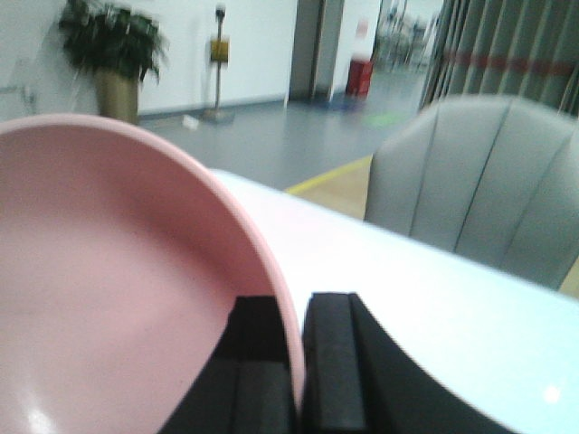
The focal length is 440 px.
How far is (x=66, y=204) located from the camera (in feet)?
0.487

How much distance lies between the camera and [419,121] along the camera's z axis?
97.0 cm

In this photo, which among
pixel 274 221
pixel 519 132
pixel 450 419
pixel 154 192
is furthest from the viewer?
pixel 519 132

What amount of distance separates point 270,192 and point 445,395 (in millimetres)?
710

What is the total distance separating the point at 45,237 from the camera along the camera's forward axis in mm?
151

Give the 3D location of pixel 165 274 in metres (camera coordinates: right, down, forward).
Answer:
(-0.045, 0.024, 0.158)

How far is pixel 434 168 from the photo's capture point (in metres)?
0.977

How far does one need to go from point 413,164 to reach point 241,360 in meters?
0.928

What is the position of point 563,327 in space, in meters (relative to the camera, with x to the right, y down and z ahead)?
(0.305, 0.136, 0.506)

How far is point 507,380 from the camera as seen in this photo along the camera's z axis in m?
0.425

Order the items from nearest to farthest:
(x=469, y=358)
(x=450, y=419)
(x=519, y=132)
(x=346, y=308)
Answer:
(x=450, y=419) < (x=346, y=308) < (x=469, y=358) < (x=519, y=132)

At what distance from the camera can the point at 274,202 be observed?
2.419 ft

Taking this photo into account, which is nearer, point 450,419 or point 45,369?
point 450,419

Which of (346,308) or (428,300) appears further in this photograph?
(428,300)

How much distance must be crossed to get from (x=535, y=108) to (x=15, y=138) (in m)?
1.009

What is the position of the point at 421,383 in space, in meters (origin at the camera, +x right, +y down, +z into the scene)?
(0.022, 0.030, 0.076)

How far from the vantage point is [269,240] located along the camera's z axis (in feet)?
2.049

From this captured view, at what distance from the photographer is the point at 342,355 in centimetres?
9.3

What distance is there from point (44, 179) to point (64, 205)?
1.2cm

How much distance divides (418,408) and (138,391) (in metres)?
0.118

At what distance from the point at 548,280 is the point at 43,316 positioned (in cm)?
89.4

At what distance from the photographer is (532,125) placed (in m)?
0.901

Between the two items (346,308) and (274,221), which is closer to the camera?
(346,308)
